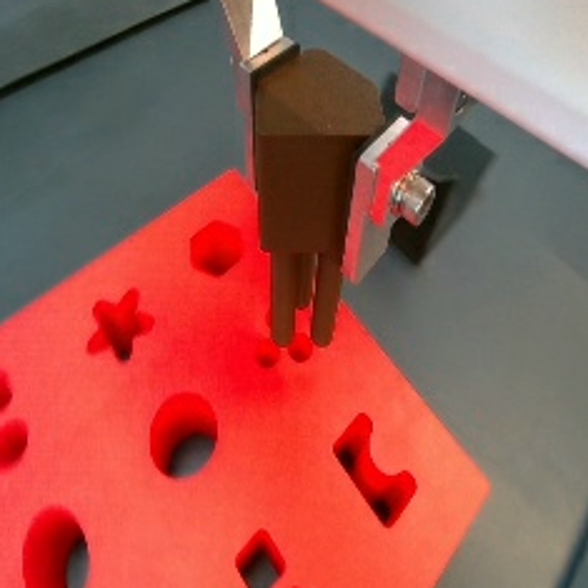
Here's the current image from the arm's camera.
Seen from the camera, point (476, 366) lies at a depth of 29.3 cm.
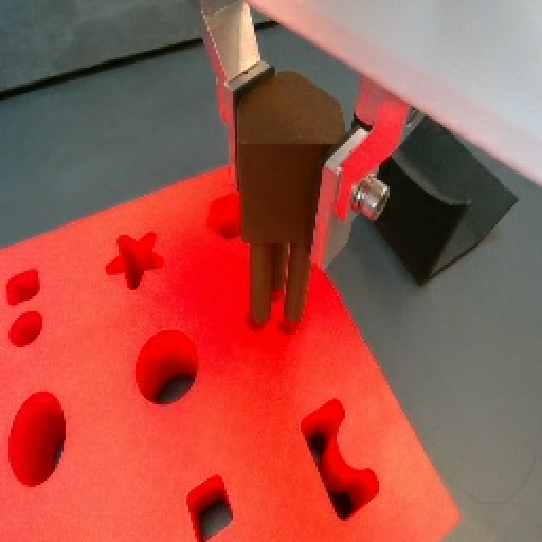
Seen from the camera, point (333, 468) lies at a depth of 18.8 cm.
